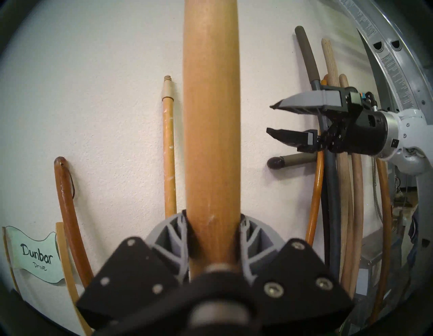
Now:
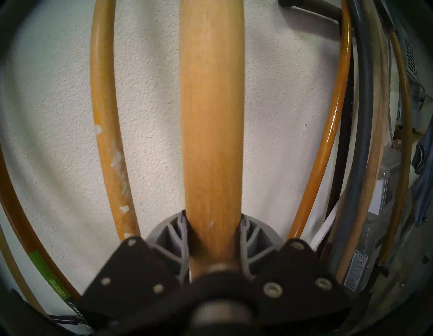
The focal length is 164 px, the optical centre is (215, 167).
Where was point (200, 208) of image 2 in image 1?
moved
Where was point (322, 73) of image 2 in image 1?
[304, 202]
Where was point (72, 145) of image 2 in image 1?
hidden
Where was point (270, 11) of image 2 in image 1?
[261, 174]
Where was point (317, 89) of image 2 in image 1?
[301, 214]
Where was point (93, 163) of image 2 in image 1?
hidden
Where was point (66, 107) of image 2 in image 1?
hidden
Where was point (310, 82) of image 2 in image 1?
[295, 211]
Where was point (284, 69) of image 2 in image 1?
[273, 209]
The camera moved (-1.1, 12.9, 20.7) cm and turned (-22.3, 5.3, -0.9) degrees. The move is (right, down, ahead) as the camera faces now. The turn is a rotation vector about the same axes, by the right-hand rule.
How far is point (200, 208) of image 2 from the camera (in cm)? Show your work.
Match in image 1: it moved, so can't triangulate
Depth by eye ≈ 9.9 cm
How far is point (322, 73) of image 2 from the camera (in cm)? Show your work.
Match in image 1: (304, 202)
Lens distortion: too large to triangulate
Depth by eye ≈ 34.4 cm
